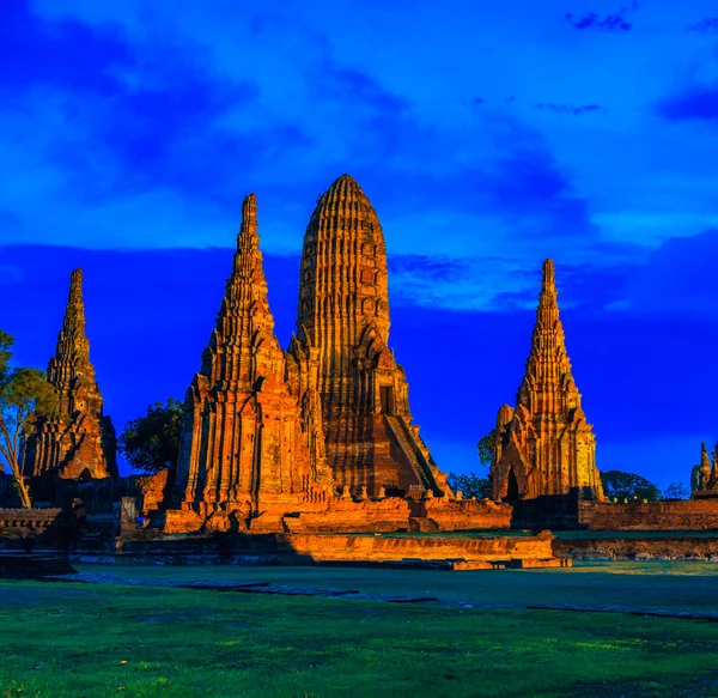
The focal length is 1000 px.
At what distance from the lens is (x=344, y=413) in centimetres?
7619

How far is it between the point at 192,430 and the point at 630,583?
3571 cm

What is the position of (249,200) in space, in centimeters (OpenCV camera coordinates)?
(-615, -834, 5594)

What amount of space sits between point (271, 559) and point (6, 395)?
2345 centimetres

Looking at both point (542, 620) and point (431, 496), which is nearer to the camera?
point (542, 620)

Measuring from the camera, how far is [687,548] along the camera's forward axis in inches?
1350

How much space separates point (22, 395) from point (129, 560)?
21040 mm

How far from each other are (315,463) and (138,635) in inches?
2193

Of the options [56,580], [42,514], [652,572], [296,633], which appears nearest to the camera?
[296,633]

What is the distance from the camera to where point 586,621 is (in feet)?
32.4

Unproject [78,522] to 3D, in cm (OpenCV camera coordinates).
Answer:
(-894, 553, 3173)

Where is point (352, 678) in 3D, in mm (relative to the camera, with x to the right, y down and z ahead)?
(-45, 2235, 6762)

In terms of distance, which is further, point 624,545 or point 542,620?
point 624,545

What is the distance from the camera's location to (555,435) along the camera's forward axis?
2990 inches

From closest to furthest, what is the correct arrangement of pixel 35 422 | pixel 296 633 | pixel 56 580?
pixel 296 633, pixel 56 580, pixel 35 422

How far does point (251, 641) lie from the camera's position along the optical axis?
27.9 ft

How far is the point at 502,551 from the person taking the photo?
98.9 ft

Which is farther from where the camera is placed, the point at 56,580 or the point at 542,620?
the point at 56,580

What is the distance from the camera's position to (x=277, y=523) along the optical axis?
4388cm

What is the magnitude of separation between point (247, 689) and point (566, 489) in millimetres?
70768

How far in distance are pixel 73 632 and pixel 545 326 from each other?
236 feet

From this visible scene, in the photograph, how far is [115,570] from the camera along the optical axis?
22.2 meters

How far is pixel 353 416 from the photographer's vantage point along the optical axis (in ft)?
249
